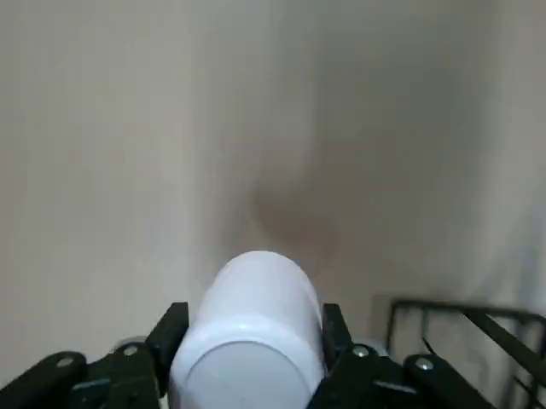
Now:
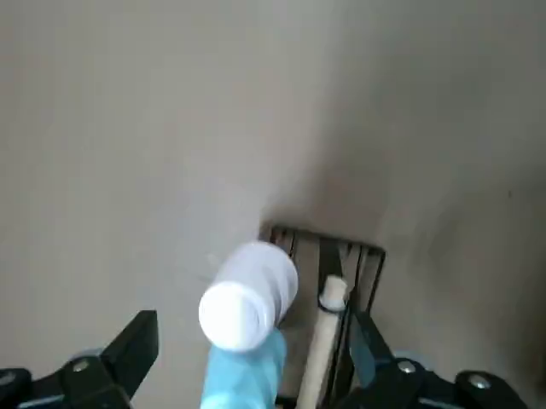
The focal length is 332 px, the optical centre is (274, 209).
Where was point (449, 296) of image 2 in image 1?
out of view
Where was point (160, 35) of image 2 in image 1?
[202, 56]
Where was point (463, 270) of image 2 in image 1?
out of view
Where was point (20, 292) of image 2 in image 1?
out of view
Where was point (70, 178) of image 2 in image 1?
[87, 260]
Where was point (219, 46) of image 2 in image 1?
[287, 66]
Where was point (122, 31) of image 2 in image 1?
[147, 56]
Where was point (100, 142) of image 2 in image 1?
[126, 208]
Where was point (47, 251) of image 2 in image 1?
hidden
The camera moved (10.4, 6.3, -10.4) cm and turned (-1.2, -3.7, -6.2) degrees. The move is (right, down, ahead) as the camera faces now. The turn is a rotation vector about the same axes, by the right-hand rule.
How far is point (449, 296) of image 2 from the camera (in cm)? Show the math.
Match in image 1: out of view, so can't triangulate
Depth ≈ 38.2 cm
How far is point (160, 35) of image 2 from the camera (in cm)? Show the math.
Match in image 1: (202, 56)
Lens distortion: small
Without the rotation = (202, 56) rotated by (1.2, 3.7, 6.2) degrees = (241, 43)
Shift in x = 241 - 160 = 81 px
Pixels from centre = 241 - 274 = -33 px
Depth = (focal length * move right - pixels from centre * move ahead) / shift = (332 * 10.4 - (-33) * (-10.4)) / 81 = (3452.8 - 343.2) / 81 = 3109.6 / 81 = 38.4 cm
